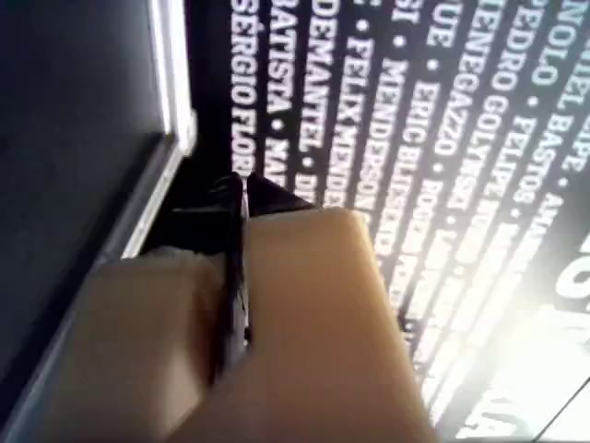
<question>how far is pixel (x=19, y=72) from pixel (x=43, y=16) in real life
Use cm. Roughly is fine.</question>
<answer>4 centimetres</answer>
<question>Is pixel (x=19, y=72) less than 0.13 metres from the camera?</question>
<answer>nope</answer>
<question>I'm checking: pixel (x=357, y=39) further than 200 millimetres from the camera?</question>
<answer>yep</answer>
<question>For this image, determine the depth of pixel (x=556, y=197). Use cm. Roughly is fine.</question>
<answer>63 centimetres</answer>
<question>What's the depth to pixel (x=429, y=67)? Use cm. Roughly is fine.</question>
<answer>55 centimetres</answer>
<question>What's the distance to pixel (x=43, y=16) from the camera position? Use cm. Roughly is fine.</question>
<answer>31 centimetres</answer>
